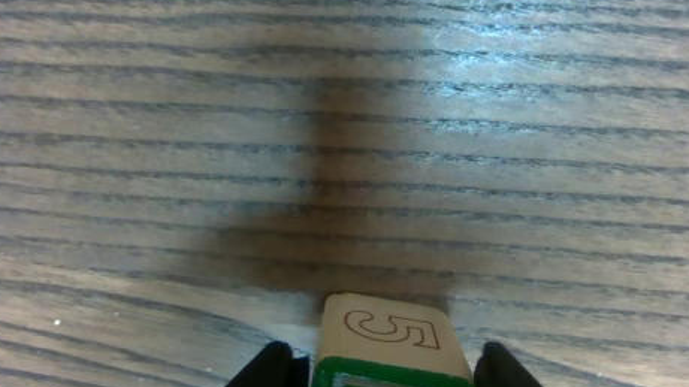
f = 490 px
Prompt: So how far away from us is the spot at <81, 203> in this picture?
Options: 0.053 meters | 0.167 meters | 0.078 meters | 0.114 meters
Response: 0.114 meters

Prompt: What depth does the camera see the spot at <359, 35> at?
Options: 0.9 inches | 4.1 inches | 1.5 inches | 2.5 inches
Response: 4.1 inches

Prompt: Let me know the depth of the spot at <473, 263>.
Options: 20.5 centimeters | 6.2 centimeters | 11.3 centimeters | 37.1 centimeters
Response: 11.3 centimeters

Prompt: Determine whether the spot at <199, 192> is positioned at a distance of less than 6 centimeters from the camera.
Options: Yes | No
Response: No

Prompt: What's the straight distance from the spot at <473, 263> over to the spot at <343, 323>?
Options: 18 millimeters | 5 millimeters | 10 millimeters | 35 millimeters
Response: 35 millimeters

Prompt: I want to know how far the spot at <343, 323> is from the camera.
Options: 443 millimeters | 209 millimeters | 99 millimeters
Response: 99 millimeters

